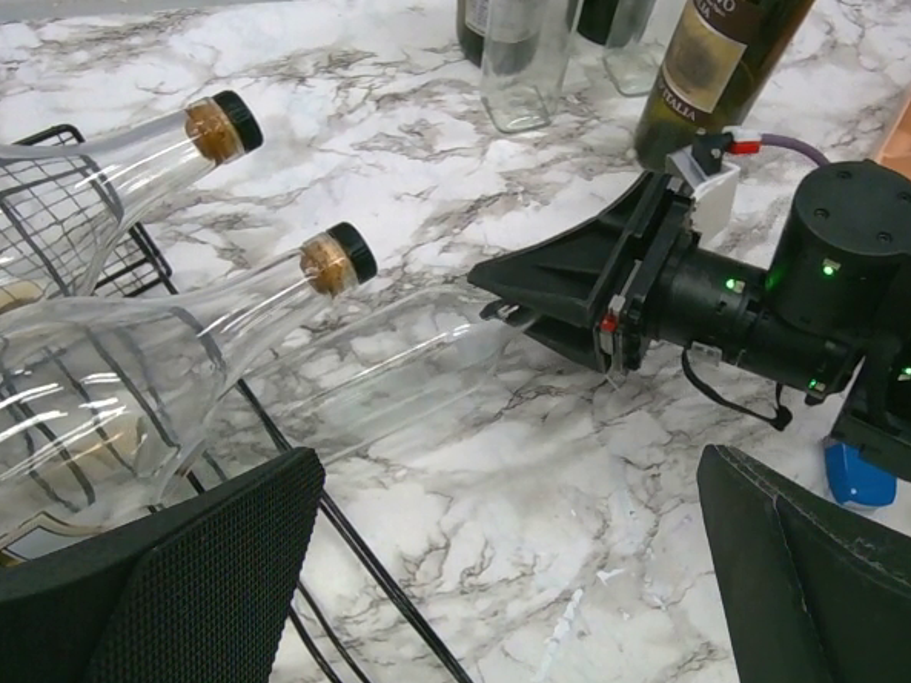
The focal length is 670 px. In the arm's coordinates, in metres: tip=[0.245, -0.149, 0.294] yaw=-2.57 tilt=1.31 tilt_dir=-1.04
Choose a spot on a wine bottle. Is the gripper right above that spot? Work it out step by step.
Wine bottle: pixel (6, 215)
Spot straight below the gripper: (448, 600)
Offset right in the image ≈ -0.221 m
Offset up in the image ≈ 0.155 m
Image right, in the arm's axes = (cos(yaw), sin(yaw)) = (cos(-2.57), sin(-2.57)) = (-0.841, -0.541)
Image up, in the arm's axes = (-sin(yaw), cos(yaw)) = (0.541, -0.841)
Move = offset right · image right + offset up · image up = -0.221 · (-0.841, -0.541) + 0.155 · (0.541, -0.841) = (0.270, -0.011) m
New position = tip + move = (0.245, -0.149) + (0.270, -0.011) = (0.515, -0.160) m
Distance to move = √(0.270² + (-0.011)²) = 0.270 m
Lined up (within 0.02 m)? 0.270 ≥ 0.02, so no
